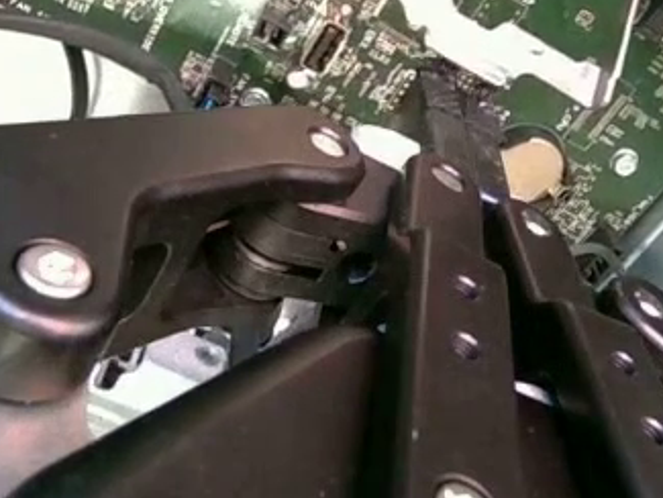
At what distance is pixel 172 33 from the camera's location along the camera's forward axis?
200mm

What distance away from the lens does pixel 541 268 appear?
11.5 cm

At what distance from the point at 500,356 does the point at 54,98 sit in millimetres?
177

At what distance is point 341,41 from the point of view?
0.20 metres

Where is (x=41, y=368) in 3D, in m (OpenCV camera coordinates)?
(-0.024, 0.010, 0.070)

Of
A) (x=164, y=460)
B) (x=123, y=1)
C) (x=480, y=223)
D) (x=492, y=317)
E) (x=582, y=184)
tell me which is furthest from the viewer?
(x=582, y=184)

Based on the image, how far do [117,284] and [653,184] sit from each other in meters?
0.18

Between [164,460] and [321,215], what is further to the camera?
[321,215]

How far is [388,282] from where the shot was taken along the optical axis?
3.85 inches

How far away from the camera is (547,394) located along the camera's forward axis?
9.5 centimetres

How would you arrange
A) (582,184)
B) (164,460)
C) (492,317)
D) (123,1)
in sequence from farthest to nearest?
(582,184) → (123,1) → (492,317) → (164,460)

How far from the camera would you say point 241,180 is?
99mm

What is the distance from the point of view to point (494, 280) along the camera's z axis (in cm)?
9.9

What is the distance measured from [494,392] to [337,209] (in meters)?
0.04

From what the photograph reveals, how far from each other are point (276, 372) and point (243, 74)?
5.50 inches

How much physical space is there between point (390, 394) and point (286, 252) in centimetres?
3.8

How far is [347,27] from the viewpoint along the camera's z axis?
0.648 ft

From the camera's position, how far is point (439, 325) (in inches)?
3.34

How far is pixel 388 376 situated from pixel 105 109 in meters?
0.17

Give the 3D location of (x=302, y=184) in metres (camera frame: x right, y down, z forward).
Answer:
(-0.004, -0.009, 0.106)

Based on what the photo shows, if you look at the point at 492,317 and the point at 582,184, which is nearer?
the point at 492,317

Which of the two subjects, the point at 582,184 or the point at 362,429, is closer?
the point at 362,429

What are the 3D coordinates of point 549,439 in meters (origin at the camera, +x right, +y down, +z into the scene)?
(0.024, 0.021, 0.088)
